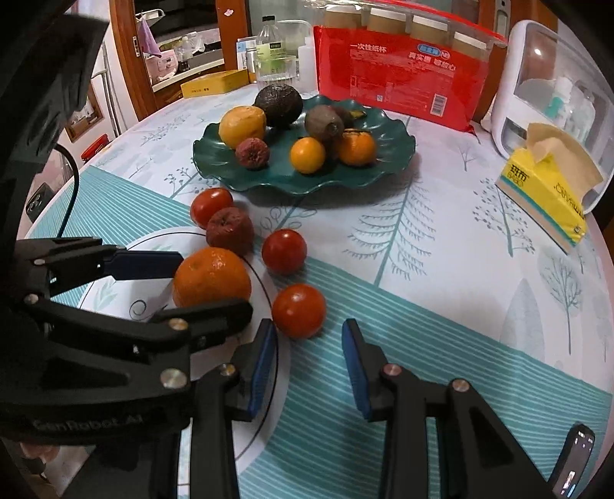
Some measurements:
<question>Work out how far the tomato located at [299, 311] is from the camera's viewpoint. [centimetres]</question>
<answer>Approximately 11.2 cm.</answer>
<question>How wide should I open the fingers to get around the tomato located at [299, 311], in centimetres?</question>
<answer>My estimate is 2.8 cm.</answer>
